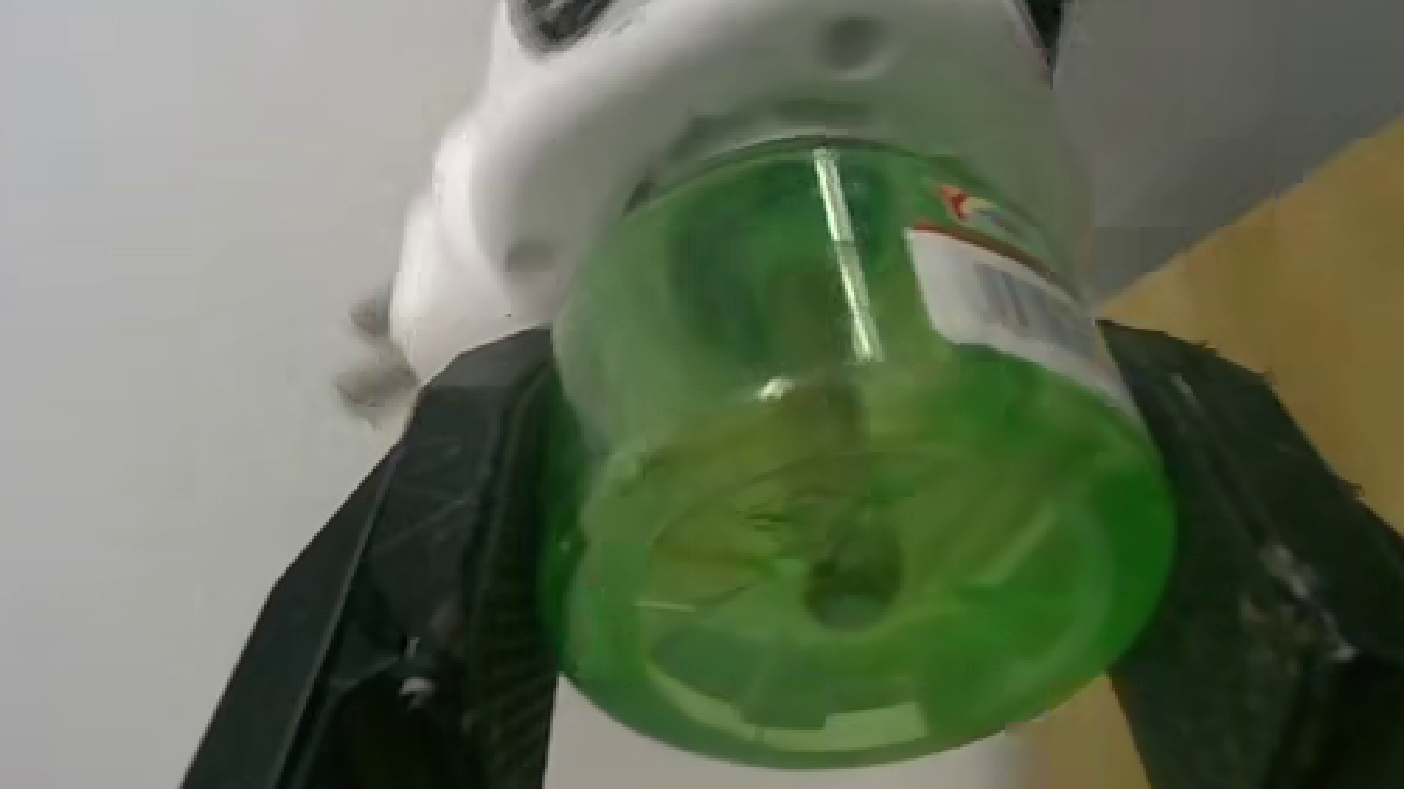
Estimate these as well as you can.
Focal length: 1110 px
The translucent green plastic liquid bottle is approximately 37 mm in width.
